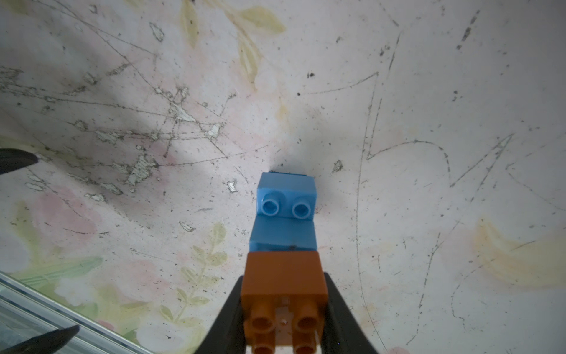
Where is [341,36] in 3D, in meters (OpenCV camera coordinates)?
(0.039, -0.081, 0.125)

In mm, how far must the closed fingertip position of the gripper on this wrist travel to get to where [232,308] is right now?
29

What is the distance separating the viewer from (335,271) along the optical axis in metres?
0.198

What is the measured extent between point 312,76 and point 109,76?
0.145 meters

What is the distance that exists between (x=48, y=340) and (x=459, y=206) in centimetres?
27.6

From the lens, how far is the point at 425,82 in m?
0.132

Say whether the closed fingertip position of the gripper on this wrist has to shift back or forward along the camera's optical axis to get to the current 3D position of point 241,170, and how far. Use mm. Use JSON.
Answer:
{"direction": "forward", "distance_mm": 68}

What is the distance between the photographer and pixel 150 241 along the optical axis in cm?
19.7

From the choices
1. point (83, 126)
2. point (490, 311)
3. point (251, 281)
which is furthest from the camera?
point (490, 311)

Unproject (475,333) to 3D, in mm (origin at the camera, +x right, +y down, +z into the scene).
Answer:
(218, 167, 222)

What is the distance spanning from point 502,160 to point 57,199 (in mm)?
377

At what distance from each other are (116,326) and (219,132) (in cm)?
28.2

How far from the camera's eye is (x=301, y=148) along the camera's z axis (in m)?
0.154

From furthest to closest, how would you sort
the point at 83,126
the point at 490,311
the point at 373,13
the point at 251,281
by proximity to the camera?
1. the point at 490,311
2. the point at 83,126
3. the point at 373,13
4. the point at 251,281

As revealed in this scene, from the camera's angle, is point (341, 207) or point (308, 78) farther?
point (341, 207)

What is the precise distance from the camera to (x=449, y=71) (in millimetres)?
129

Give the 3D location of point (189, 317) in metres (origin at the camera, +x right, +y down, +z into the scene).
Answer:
(-0.109, 0.161, 0.237)

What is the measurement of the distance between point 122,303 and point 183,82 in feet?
0.828

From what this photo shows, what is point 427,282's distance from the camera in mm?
197

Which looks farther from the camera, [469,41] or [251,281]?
[469,41]

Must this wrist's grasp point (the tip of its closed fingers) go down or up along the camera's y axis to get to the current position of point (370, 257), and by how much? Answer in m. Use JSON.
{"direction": "down", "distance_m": 0.025}

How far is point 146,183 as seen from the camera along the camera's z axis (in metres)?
0.173

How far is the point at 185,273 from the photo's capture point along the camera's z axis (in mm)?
210

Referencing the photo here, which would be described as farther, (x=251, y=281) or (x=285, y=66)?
(x=285, y=66)

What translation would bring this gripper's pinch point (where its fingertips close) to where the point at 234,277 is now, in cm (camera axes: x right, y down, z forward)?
(-4.9, 5.1, 11.3)

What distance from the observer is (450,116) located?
0.139 meters

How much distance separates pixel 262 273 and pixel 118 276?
23.1 centimetres
